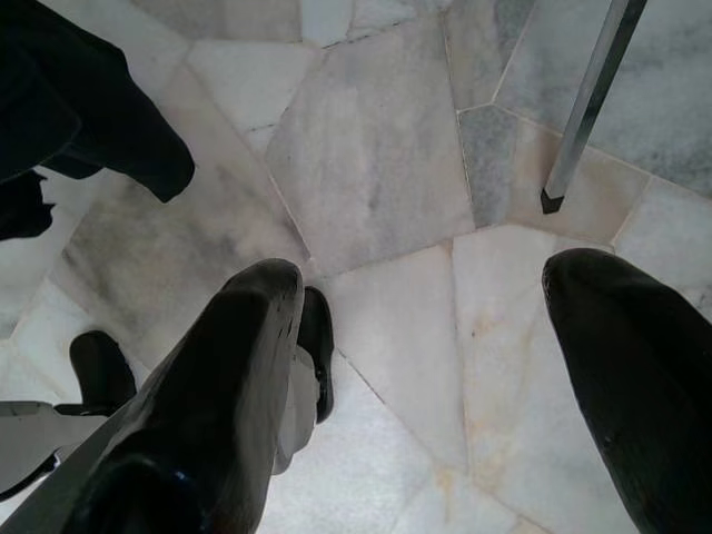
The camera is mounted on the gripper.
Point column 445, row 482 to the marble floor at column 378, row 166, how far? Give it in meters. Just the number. 0.473
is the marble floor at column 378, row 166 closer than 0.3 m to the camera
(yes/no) No
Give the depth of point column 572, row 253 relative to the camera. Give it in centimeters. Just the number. 9.7
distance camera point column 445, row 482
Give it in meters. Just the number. 0.662
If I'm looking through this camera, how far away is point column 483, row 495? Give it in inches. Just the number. 26.1
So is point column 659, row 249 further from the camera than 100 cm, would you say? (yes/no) No
